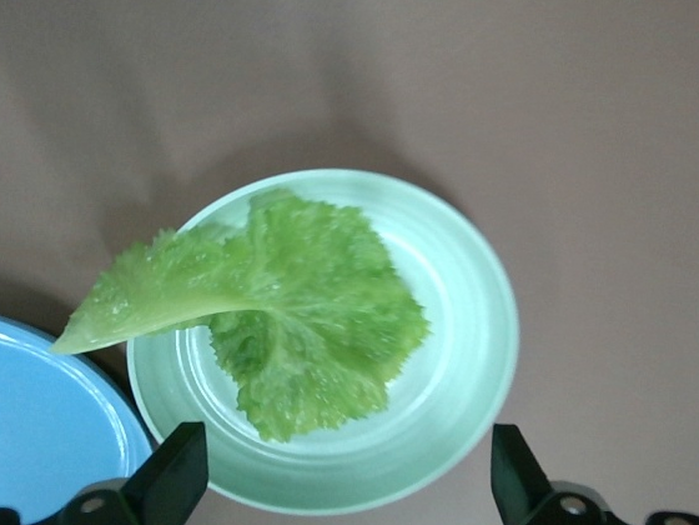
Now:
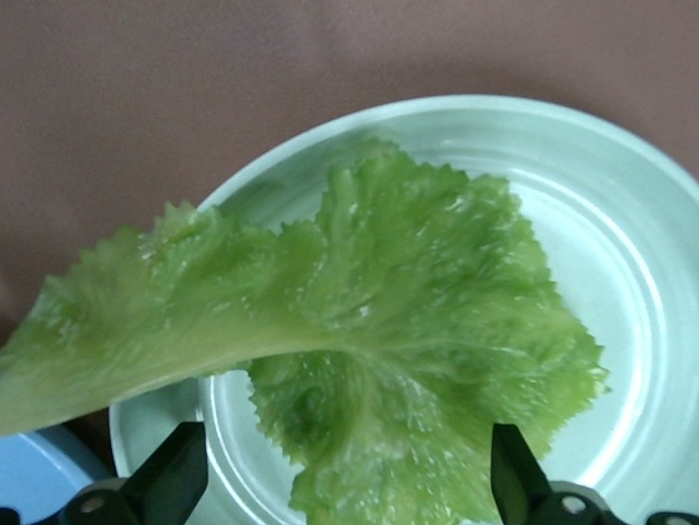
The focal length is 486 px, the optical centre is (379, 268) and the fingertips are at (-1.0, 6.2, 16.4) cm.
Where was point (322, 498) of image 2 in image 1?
[255, 399]
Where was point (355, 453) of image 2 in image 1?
[272, 370]
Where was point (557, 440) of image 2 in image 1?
[405, 366]
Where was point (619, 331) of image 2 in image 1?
[433, 298]
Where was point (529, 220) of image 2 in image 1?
[376, 232]
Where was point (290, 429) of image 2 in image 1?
[237, 364]
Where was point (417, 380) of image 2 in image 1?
[310, 328]
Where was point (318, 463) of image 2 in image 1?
[251, 378]
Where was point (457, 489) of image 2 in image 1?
[342, 397]
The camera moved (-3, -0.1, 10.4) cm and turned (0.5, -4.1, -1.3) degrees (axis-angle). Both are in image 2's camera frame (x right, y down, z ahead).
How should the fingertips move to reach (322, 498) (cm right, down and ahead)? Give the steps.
Match in image 1: (255, 399)
Lens distortion: small
Without the rotation = (255, 399) rotated by (-0.5, 4.1, 1.3) degrees = (288, 399)
Disparity in y = 399 - 498 = -99 px
Pixels from centre = 399 - 268 = 131 px
Depth = (focal length × move down - pixels from centre × move ahead) / disparity = (486 × (-0.1) - 131 × 10.4) / (-99) = (-48.6 - 1362.4) / (-99) = -1411 / (-99) = 14.3 cm
Right of the camera = (x - centre x) × depth / focal length = (322 - 379) × 14.3 / 486 = -1.7 cm
Down from the camera = (y - centre y) × depth / focal length = (498 - 268) × 14.3 / 486 = 6.8 cm
From the fingertips = (right, down, depth) - fingertips = (-1.7, 6.8, 14.3) - (-1.0, 6.2, 16.4) = (-0.7, 0.6, -2.1) cm
Between the fingers? yes
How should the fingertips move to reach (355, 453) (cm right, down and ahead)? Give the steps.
Match in image 1: (272, 370)
Lens distortion: small
Without the rotation = (272, 370) rotated by (-0.5, 4.1, 1.3) degrees = (305, 371)
Disparity in y = 371 - 453 = -82 px
Pixels from centre = 371 - 268 = 103 px
Depth = (focal length × move down - pixels from centre × move ahead) / disparity = (486 × (-0.1) - 103 × 10.4) / (-82) = (-48.6 - 1071.2) / (-82) = -1119.8 / (-82) = 13.7 cm
Right of the camera = (x - centre x) × depth / focal length = (355 - 379) × 13.7 / 486 = -0.7 cm
Down from the camera = (y - centre y) × depth / focal length = (453 - 268) × 13.7 / 486 = 5.2 cm
From the fingertips = (right, down, depth) - fingertips = (-0.7, 5.2, 13.7) - (-1.0, 6.2, 16.4) = (0.3, -1.0, -2.7) cm
Between the fingers? maybe
